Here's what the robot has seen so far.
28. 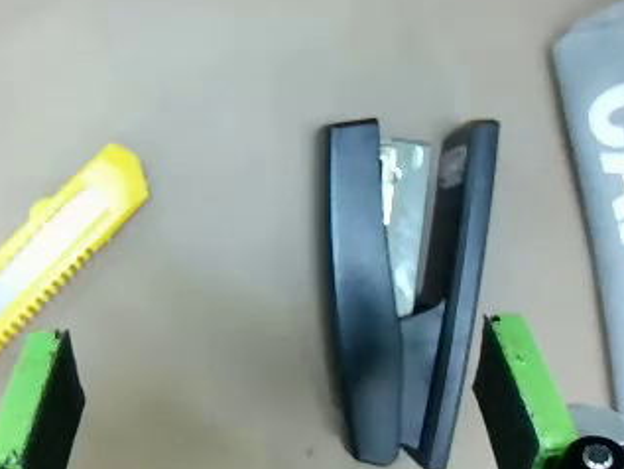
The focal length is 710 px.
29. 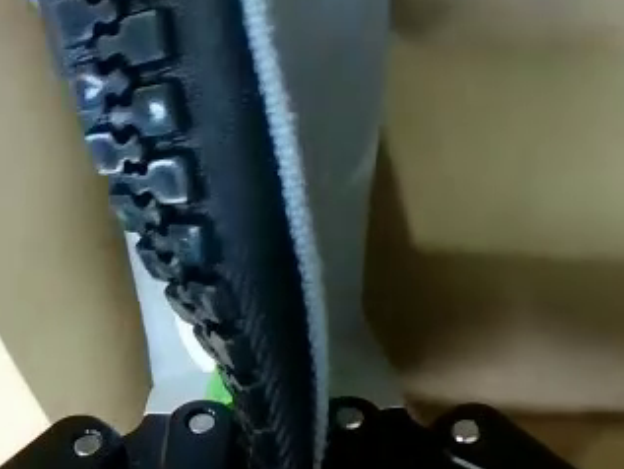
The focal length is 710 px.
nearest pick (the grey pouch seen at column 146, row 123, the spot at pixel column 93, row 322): the grey pouch seen at column 146, row 123
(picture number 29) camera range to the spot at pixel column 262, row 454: 100mm
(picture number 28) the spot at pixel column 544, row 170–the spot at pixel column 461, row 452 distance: 115mm
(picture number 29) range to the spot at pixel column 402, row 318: 224mm
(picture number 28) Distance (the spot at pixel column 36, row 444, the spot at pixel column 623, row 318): 239mm
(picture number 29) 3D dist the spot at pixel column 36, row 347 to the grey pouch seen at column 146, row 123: 114mm
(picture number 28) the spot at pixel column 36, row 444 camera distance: 106mm
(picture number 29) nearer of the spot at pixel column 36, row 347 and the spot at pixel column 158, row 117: the spot at pixel column 158, row 117
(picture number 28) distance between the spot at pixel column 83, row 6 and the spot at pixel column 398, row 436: 190mm
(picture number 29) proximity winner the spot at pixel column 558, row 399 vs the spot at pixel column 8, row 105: the spot at pixel column 8, row 105
